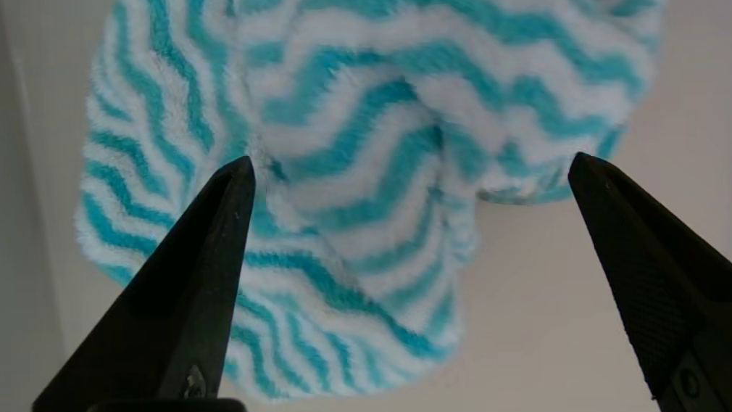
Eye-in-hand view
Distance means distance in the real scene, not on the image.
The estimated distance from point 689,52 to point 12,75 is 31.6 cm.
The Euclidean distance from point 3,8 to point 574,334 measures 31.9 cm.
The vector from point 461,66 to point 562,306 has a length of 16.8 cm.
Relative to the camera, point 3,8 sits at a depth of 20.4 cm.
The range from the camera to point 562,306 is 25.3 cm.
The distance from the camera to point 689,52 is 21.6 cm.
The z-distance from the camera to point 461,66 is 14.0 cm.
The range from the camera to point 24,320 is 22.9 cm.
